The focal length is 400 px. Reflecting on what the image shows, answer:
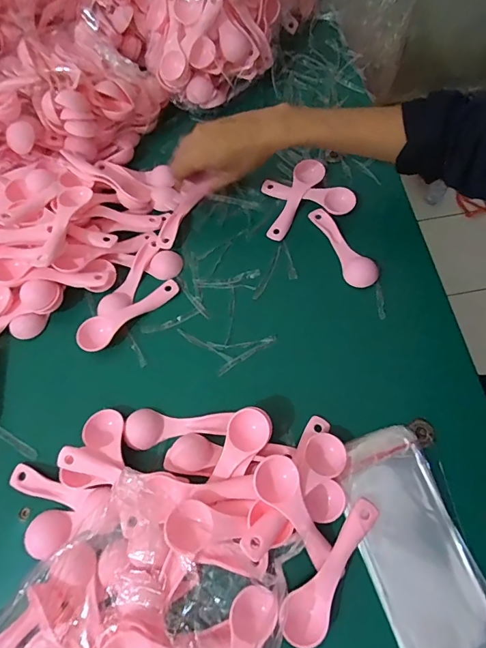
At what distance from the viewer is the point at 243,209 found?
0.464m

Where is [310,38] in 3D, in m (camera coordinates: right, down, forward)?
(0.104, -0.431, 0.564)

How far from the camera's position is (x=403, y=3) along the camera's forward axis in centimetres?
64.4

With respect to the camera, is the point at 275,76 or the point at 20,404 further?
the point at 275,76

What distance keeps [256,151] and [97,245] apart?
7.81 inches

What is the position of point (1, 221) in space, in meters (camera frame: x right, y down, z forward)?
(-0.242, -0.108, 0.421)

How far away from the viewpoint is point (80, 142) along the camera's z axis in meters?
0.487

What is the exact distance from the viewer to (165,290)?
0.440 metres

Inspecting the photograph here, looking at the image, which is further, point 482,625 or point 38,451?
point 38,451

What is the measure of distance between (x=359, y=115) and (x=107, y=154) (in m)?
0.329

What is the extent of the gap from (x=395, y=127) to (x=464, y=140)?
61 mm

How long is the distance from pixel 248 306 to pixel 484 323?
3.677ft

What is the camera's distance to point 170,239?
1.506 feet

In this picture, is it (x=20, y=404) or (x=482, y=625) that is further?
(x=20, y=404)

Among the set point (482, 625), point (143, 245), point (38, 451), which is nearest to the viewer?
point (482, 625)

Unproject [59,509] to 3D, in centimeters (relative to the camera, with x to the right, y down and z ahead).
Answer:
(-15.8, 16.1, 37.8)

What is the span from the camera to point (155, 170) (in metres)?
0.499

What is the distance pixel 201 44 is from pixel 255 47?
7.0 cm

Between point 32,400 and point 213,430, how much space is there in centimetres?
18.9

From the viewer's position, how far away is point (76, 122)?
459 millimetres

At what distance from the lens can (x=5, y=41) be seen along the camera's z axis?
0.497 meters

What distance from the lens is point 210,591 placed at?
335 millimetres

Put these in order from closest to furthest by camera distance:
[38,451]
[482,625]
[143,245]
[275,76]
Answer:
1. [482,625]
2. [38,451]
3. [143,245]
4. [275,76]
